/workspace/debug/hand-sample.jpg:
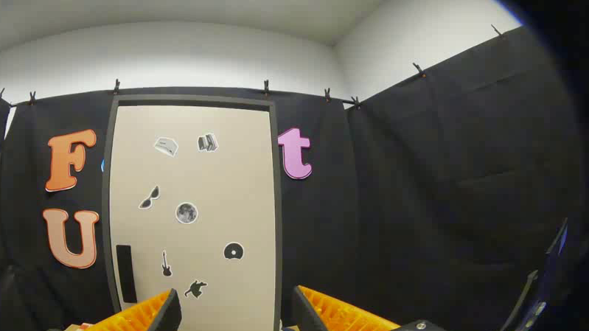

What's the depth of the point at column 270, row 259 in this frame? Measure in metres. 0.46 m
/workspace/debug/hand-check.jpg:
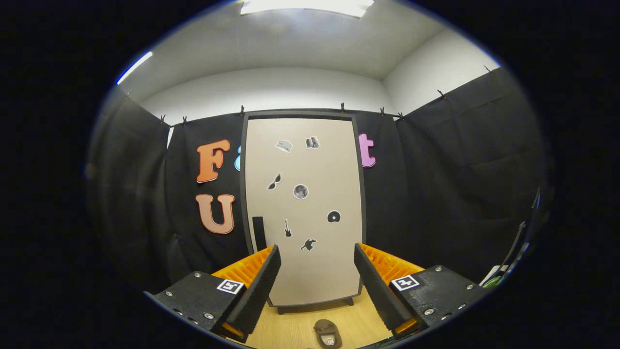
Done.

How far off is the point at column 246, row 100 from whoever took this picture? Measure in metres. 1.18 m
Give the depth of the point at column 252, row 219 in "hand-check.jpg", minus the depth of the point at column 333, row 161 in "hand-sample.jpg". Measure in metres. -0.90 m
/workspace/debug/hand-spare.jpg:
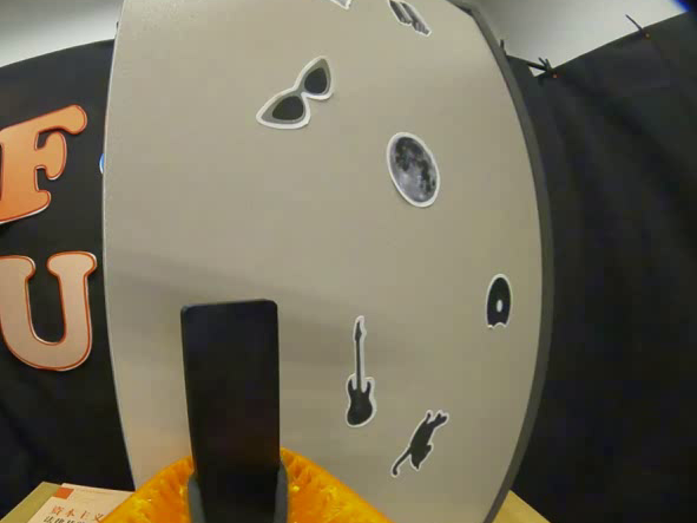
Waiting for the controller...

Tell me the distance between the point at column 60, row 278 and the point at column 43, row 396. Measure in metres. 0.31 m
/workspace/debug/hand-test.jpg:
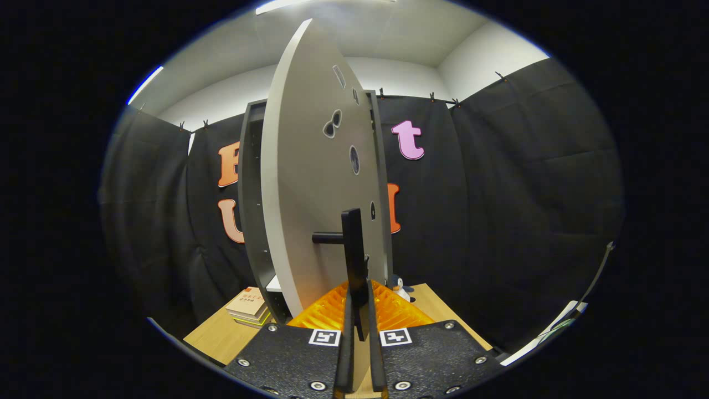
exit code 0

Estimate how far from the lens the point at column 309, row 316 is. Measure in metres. 0.08 m
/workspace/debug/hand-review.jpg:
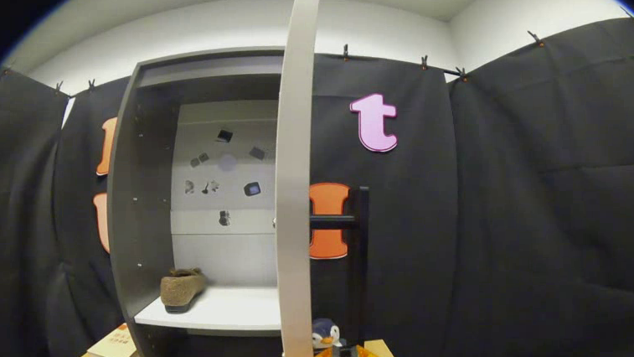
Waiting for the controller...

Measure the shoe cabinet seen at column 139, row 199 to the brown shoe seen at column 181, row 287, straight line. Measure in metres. 0.24 m
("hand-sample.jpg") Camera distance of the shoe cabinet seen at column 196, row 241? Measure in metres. 0.40 m
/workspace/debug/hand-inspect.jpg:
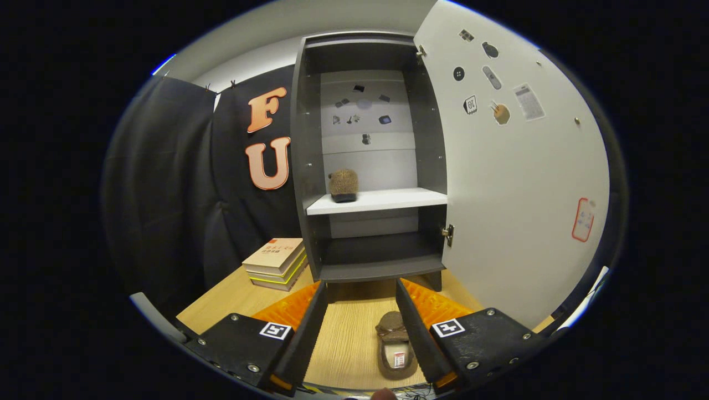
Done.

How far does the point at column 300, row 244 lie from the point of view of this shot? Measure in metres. 0.61 m
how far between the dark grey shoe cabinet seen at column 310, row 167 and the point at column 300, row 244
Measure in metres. 0.32 m
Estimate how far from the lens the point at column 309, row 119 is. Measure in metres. 0.42 m
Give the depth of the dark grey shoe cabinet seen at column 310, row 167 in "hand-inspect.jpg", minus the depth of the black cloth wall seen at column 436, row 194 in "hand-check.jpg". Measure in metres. -0.44 m
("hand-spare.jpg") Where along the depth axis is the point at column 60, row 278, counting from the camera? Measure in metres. 0.61 m
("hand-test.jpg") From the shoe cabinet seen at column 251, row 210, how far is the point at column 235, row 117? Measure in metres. 0.98 m
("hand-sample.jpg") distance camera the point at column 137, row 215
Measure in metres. 0.36 m
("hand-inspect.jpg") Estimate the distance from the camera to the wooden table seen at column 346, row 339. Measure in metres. 0.29 m
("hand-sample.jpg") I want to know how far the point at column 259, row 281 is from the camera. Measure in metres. 0.44 m
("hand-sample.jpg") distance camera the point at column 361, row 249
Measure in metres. 1.19 m
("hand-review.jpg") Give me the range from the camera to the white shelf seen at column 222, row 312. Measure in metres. 0.47 m
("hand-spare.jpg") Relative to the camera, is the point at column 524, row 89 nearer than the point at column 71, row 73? no
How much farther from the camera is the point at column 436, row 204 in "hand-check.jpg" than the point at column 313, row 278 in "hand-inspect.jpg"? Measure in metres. 0.49 m
